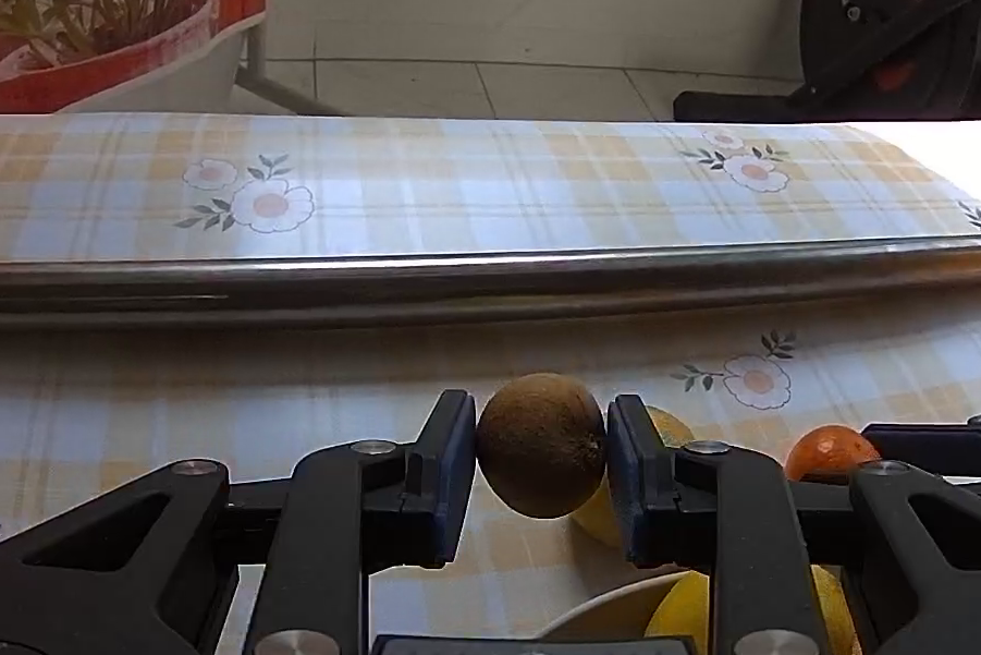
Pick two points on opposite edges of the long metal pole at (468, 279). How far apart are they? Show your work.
Actual span ≈ 2.7 cm
Edges: (468, 253), (470, 322)
Span in pixels = √((470 - 468)² + (322 - 253)²) = 69 px
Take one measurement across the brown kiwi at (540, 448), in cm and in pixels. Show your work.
Actual span ≈ 2.7 cm
Edges: (540, 373), (540, 517)
Span in pixels = 517 - 373 = 144 px
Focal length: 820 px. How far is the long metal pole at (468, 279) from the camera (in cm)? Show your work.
Distance = focal length × actual span / span in pixels = 820 × 2.7 / 69 = 32.1 cm
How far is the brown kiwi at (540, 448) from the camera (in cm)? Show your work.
Distance = focal length × actual span / span in pixels = 820 × 2.7 / 144 = 15.4 cm
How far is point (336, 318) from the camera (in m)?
0.299
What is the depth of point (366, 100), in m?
1.359
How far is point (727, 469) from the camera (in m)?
0.103
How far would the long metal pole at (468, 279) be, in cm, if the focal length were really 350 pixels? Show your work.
Distance = focal length × actual span / span in pixels = 350 × 2.7 / 69 = 13.7 cm
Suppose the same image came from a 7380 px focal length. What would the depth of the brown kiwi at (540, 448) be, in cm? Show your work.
Distance = focal length × actual span / span in pixels = 7380 × 2.7 / 144 = 138.4 cm
